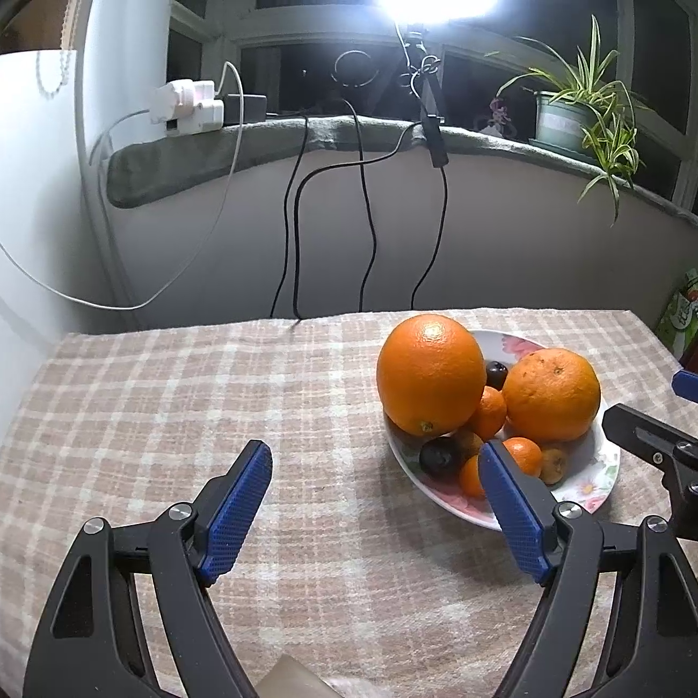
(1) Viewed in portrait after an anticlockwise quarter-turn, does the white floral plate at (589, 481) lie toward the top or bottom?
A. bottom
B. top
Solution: B
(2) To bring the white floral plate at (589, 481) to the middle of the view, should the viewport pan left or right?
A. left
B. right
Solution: B
